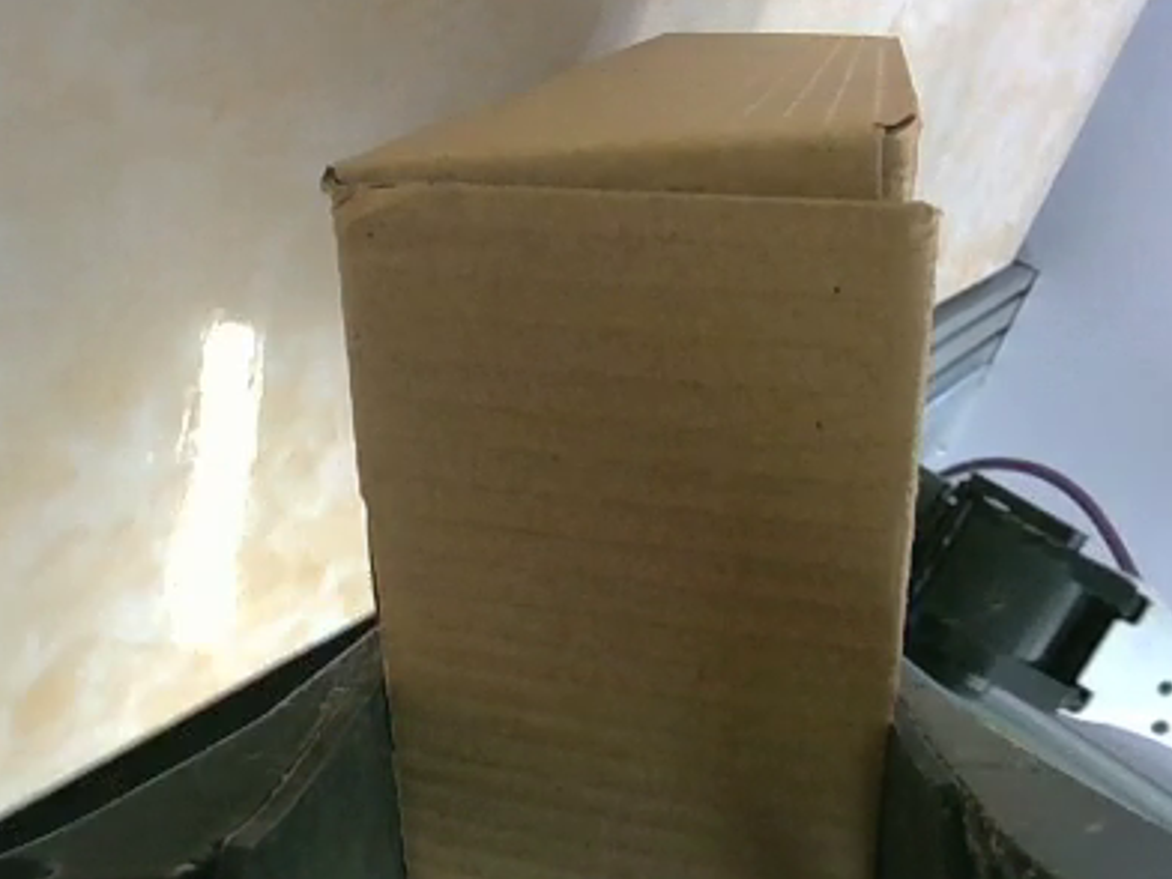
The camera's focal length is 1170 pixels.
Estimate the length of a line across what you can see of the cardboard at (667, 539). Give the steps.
Real size ≈ 4.8 cm
Opposite edges: (372, 539), (907, 539)
Apparent size = 907 - 372 = 535 px
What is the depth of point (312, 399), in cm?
24.2
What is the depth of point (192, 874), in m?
0.072
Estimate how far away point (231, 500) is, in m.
0.240
